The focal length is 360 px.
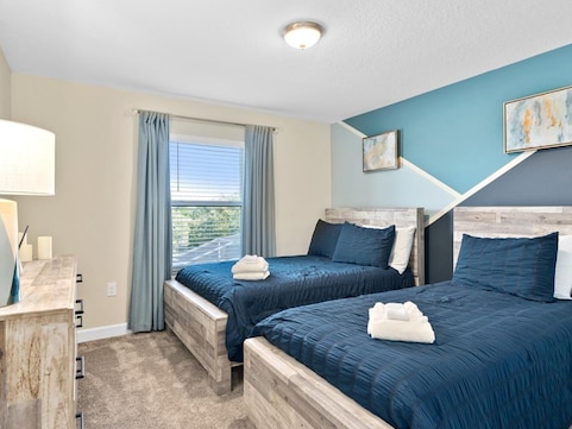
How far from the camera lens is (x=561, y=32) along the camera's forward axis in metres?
2.33

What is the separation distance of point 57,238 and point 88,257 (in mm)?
301

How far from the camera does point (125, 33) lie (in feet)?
7.74

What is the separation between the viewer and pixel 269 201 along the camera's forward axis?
163 inches

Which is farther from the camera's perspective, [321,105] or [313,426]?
[321,105]

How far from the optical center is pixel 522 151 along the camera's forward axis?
9.03ft

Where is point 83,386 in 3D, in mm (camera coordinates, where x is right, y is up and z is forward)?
(-1375, -1172, 2438)

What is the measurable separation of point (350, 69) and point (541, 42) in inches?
52.1

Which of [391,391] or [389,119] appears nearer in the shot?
[391,391]

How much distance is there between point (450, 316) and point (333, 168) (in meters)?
3.06

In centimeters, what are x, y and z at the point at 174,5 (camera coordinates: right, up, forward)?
(-63, 118, 203)

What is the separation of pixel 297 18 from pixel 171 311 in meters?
2.59

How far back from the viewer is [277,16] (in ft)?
7.02

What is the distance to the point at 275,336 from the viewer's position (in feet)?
6.08

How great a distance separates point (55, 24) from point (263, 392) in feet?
8.22

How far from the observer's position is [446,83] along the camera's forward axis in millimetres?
3279

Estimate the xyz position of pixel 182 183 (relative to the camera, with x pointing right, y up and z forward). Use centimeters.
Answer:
(-108, 32, 376)

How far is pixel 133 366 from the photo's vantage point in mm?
2732

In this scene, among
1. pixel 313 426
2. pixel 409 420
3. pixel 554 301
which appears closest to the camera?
pixel 409 420

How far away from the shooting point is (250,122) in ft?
13.5

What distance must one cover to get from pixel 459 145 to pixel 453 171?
0.78ft

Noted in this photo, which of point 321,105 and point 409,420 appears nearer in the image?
point 409,420

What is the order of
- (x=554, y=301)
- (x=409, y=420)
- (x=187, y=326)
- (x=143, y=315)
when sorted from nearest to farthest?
(x=409, y=420)
(x=554, y=301)
(x=187, y=326)
(x=143, y=315)
